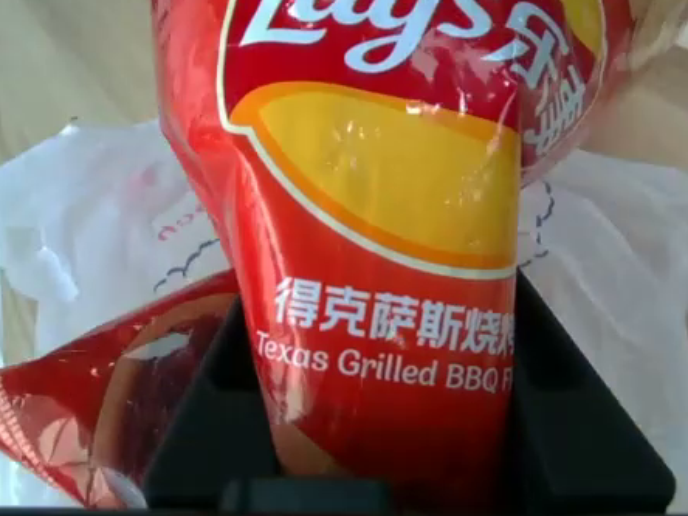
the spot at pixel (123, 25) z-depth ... 53.2 centimetres
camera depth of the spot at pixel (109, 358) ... 9.2 centimetres
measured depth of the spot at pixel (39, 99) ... 43.8 centimetres
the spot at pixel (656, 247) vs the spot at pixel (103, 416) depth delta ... 15.7 centimetres
